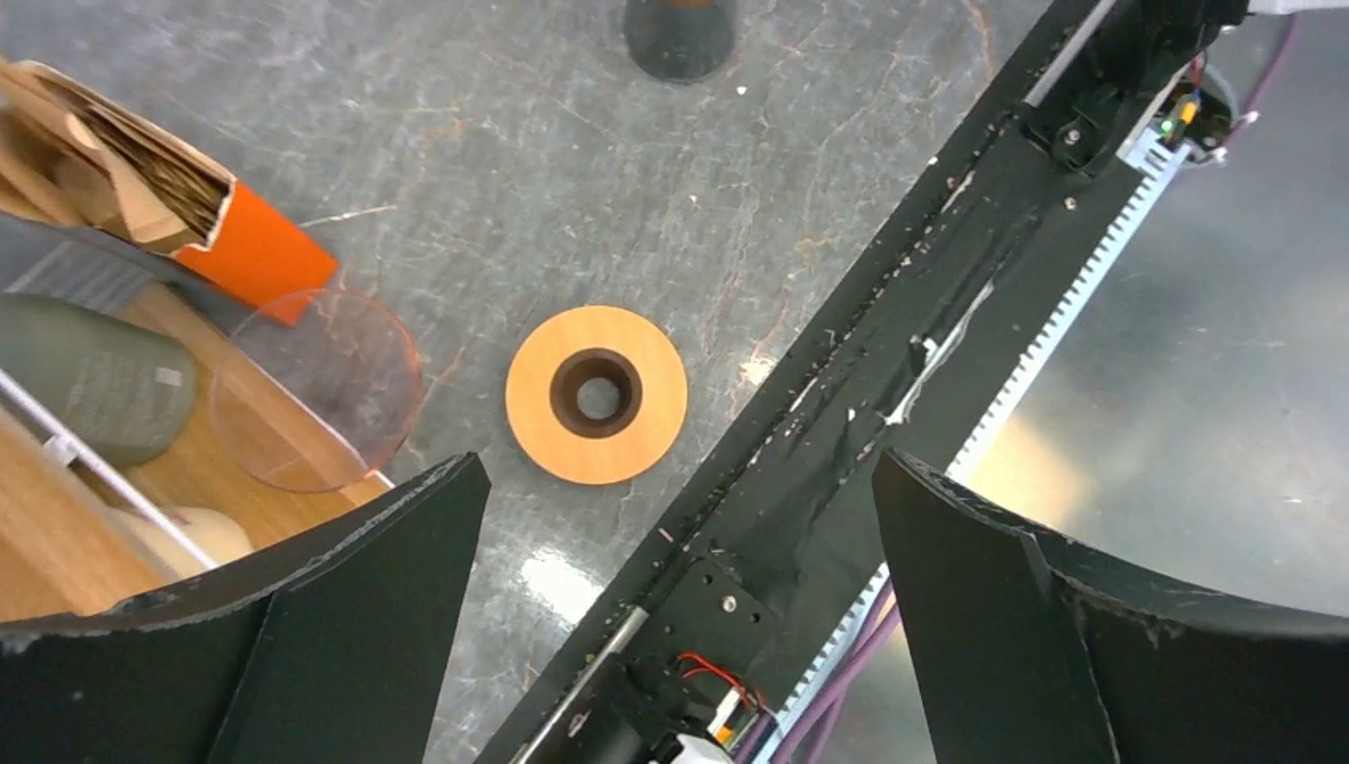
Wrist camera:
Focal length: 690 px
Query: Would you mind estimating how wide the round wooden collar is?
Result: Approx. 4.7 inches.
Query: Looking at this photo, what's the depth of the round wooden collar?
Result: Approx. 18.3 inches.
